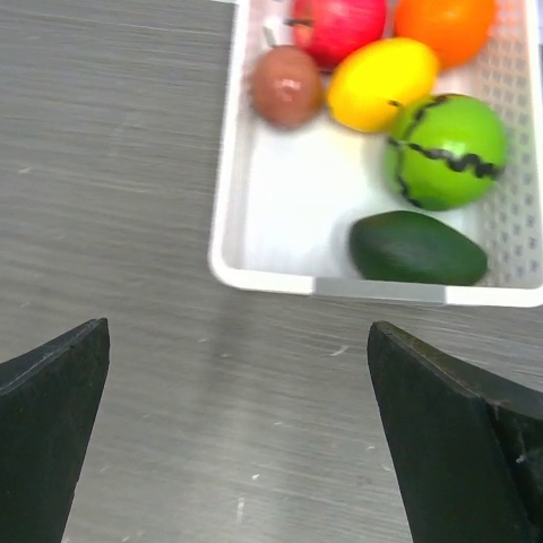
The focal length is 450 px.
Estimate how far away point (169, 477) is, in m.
0.327
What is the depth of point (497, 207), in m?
0.325
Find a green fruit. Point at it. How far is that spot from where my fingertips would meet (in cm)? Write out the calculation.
Where the fingertips would meet: at (236, 329), depth ≈ 14.9 cm
Green fruit: at (396, 246), depth ≈ 30.1 cm
Ahead = object depth - fingertip depth = 30.1 - 14.9 = 15.2 cm
Right of the fingertips ≈ 10.6 cm
Down from the fingertips ≈ -3.9 cm
Straight-line distance = √(ahead² + right² + down²) = √(15.2² + 10.6² + (-3.9)²) = 18.9 cm
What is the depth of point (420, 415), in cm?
10.5
